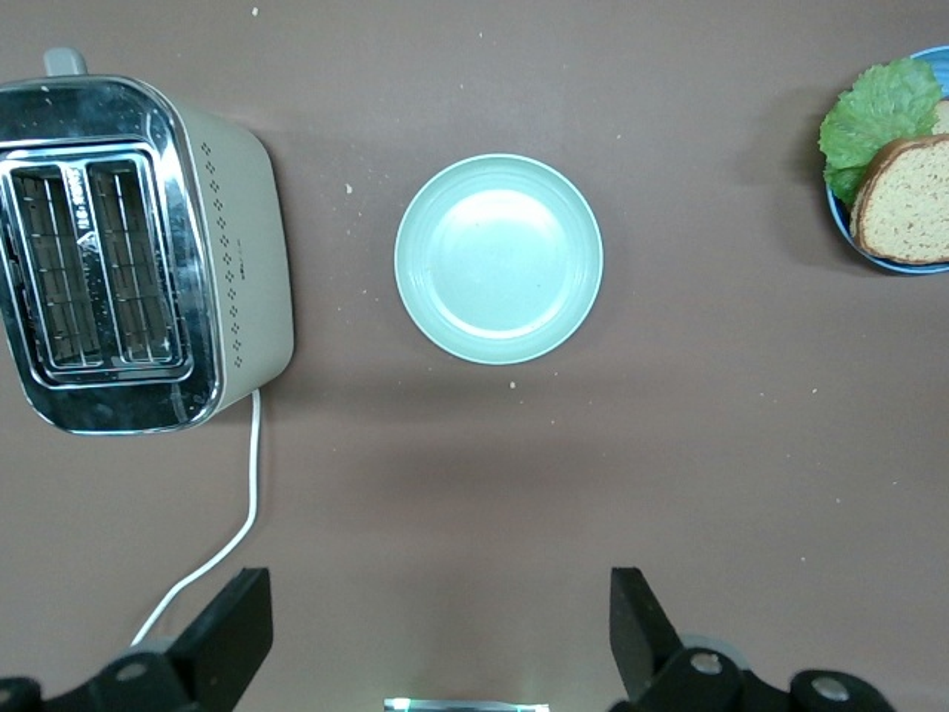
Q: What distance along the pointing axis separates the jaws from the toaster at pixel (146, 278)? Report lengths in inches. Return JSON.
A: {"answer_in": 10.6}
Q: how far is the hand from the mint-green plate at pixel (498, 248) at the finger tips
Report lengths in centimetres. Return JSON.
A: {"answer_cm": 43.8}
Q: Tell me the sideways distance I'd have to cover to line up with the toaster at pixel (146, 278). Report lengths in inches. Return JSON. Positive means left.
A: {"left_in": 9.4}
